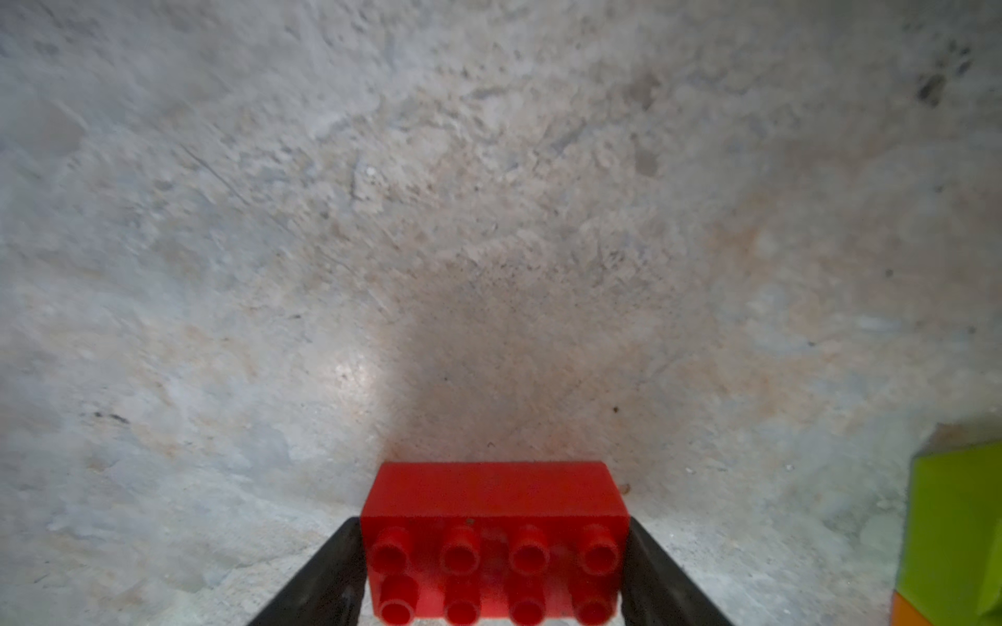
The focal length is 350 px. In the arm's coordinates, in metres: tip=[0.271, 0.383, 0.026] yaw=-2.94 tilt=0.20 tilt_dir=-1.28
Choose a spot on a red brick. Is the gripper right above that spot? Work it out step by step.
Red brick: at (490, 541)
Going straight down, the gripper lands at: (489, 530)
Offset right in the picture ≈ 0.000 m
Offset up in the picture ≈ 0.006 m, ignoring height (the point only appears below the landing spot because of the viewpoint)
Picture right, in the arm's axes = (cos(yaw), sin(yaw)) = (cos(-2.94), sin(-2.94)) = (-0.980, -0.200)
Picture up, in the arm's axes = (-sin(yaw), cos(yaw)) = (0.200, -0.980)
Move = offset right × picture right + offset up × picture up = 0.000 × (-0.980, -0.200) + 0.006 × (0.200, -0.980) = (0.001, -0.006) m
Target = tip + move = (0.271, 0.383) + (0.001, -0.006) = (0.272, 0.377) m
Length of the move = √(0.001² + (-0.006)²) = 0.006 m
Lined up (within 0.02 m)? 0.006 < 0.02, so yes
